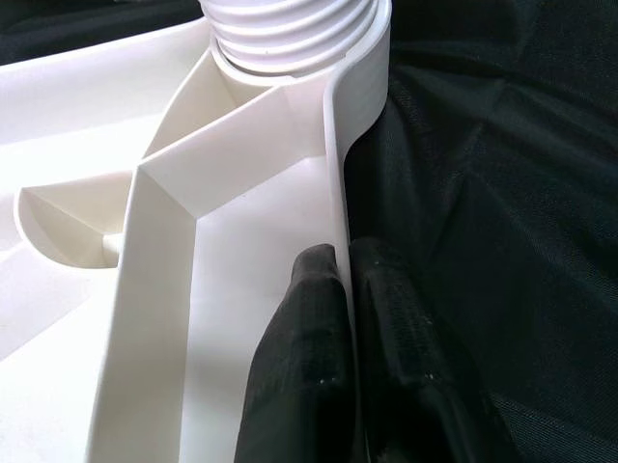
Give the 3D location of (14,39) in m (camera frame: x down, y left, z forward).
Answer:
(-0.092, 0.143, 0.186)

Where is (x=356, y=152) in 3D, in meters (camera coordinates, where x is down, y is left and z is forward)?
(-0.028, -0.016, 0.139)

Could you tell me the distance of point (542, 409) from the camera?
3.71 inches

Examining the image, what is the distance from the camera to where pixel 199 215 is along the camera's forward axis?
16.1cm

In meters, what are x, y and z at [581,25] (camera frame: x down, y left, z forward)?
(-0.075, -0.097, 0.141)

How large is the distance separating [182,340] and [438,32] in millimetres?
150

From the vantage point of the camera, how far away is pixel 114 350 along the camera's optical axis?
0.10 m

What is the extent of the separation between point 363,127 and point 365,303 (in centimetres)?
10.7

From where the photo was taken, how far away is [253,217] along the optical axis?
14.7cm

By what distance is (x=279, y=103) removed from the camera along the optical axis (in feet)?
0.40

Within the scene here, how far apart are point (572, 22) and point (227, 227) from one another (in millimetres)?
148

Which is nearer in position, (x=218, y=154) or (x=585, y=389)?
(x=585, y=389)

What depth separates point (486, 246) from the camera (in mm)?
115

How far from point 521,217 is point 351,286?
0.07 metres

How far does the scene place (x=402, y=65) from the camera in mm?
152

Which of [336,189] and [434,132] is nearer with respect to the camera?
[336,189]

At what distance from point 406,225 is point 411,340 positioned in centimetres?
6.9

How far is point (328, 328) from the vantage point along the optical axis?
0.200ft

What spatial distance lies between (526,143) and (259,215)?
95mm

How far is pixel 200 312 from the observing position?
0.14 m

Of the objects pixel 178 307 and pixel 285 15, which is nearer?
pixel 285 15
